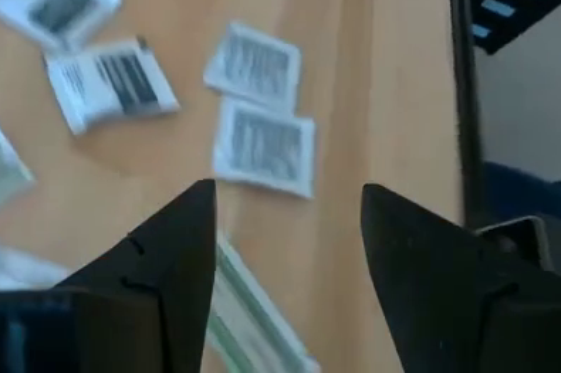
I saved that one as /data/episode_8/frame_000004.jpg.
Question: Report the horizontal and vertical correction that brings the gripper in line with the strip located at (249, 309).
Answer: 1 centimeter left; 10 centimeters down

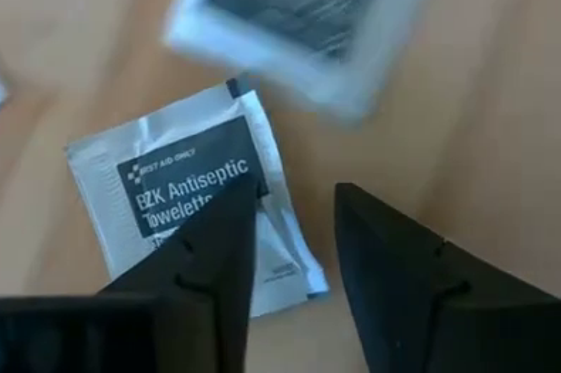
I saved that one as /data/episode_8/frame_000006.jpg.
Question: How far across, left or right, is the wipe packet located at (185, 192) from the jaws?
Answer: 3 centimeters left

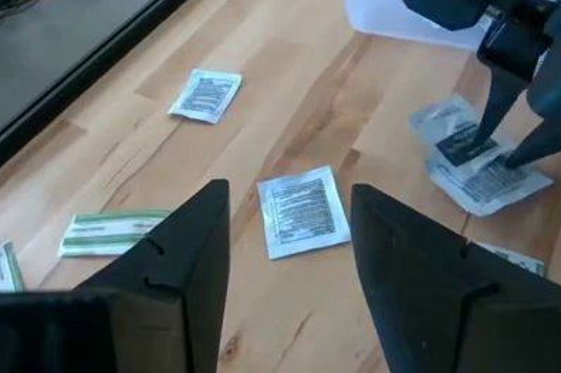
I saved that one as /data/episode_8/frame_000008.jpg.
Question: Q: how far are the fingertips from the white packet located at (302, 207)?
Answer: roughly 19 centimeters

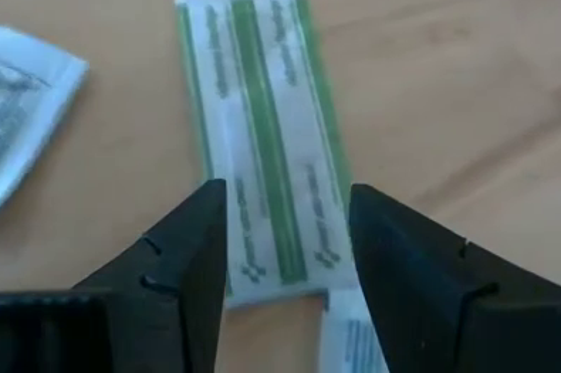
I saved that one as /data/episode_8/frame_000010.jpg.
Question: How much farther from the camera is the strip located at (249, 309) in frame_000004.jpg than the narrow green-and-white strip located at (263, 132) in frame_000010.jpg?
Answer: 8 centimeters

